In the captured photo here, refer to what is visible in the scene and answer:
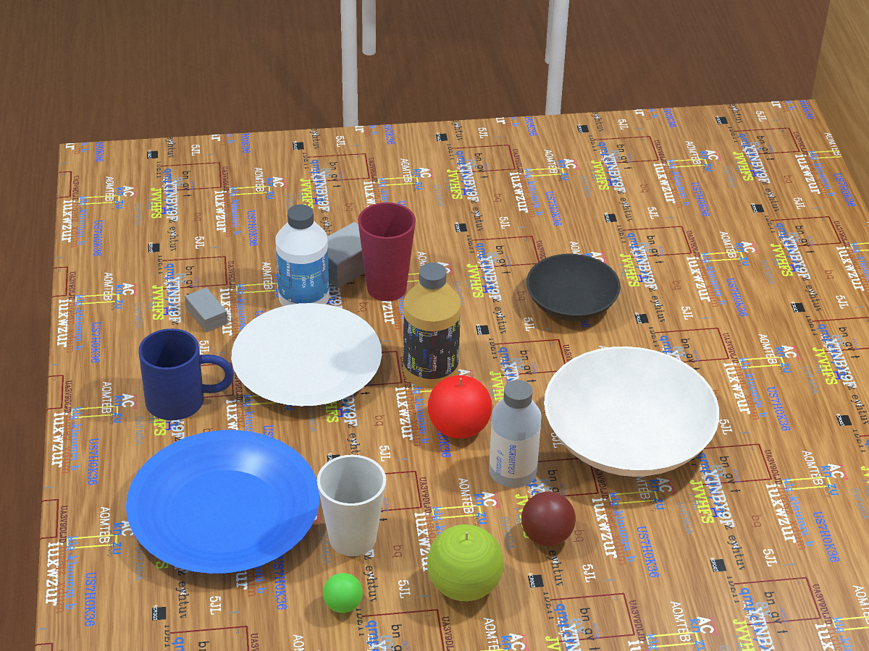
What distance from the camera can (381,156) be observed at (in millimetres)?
2383

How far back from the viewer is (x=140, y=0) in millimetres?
3888

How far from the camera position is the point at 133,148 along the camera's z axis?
7.831 feet

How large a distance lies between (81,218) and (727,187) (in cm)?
83.1

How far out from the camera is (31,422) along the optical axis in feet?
9.666

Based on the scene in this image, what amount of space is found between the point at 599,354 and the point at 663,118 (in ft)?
1.769

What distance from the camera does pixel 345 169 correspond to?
2361 millimetres

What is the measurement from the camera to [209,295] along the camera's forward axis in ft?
7.028

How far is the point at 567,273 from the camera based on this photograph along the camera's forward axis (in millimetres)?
2193

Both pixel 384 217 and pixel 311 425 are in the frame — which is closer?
pixel 311 425

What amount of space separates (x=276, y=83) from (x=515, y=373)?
1727 mm

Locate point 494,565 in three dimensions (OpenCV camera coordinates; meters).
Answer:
(0.060, 0.239, 1.800)

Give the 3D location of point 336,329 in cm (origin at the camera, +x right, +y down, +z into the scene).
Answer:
(-11.5, 0.5, 211.7)

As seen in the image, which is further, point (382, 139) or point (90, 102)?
point (90, 102)

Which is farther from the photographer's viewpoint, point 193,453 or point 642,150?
point 642,150

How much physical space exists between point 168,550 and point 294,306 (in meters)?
0.387

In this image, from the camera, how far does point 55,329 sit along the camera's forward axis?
212.4cm
